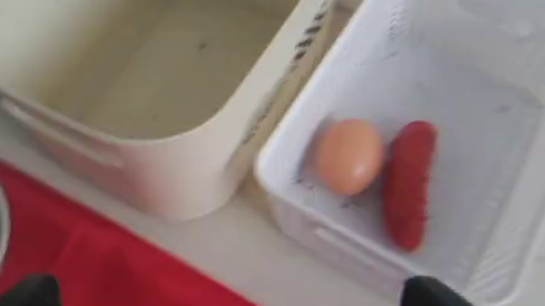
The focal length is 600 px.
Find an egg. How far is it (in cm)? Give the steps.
Location: (347, 156)
Endpoints: (346, 119), (346, 196)
Span in pixels = 196 - 119 = 77 px
True span ~ 5.1 cm
Depth = focal length * true span / span in pixels = 600 * 5.1 / 77 = 39.7 cm
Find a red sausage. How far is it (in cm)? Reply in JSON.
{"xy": [411, 186], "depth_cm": 39.5}
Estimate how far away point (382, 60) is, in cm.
47.0
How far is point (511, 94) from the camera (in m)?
0.45
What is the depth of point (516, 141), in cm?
43.2
